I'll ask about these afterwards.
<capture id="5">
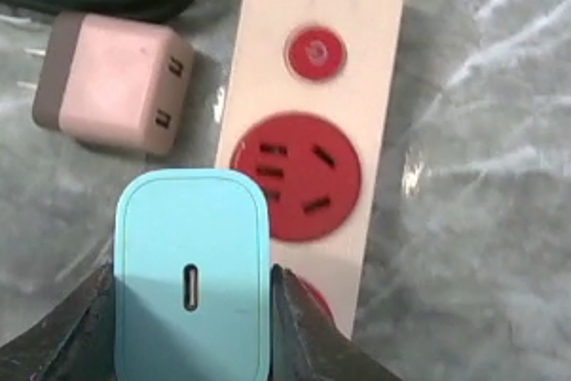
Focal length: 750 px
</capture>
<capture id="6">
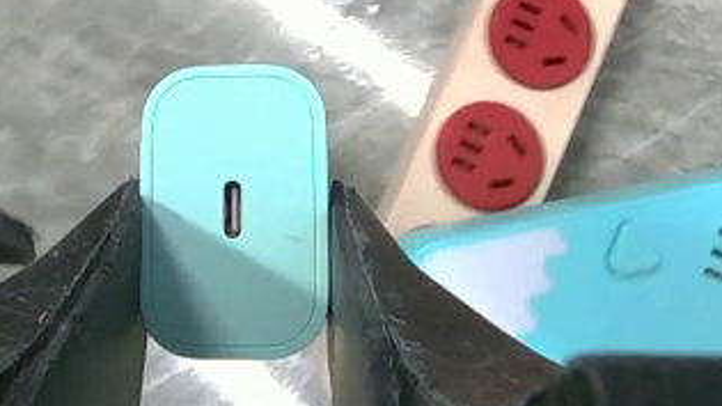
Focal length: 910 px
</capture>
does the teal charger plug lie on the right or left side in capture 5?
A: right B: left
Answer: B
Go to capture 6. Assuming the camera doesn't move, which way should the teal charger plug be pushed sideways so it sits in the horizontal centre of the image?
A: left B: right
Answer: B
